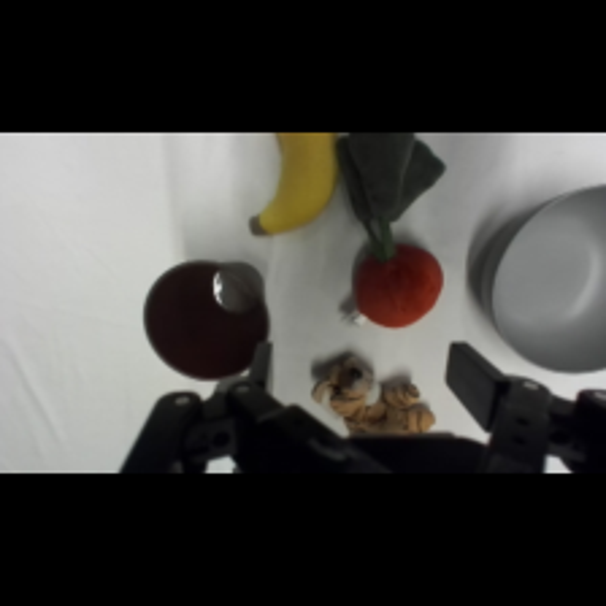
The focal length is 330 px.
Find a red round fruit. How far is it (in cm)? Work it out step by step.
Pixel: (396, 293)
Edge pixels: (355, 286), (442, 286)
Size in the image = 442 - 355 = 87 px
Actual size ≈ 8.0 cm
Distance = focal length · actual size / size in the image = 330 · 8.0 / 87 = 30.3 cm
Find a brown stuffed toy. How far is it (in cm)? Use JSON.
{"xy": [366, 407], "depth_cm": 35.1}
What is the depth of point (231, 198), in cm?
33.6
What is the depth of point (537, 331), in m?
0.357
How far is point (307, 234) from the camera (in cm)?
34.4
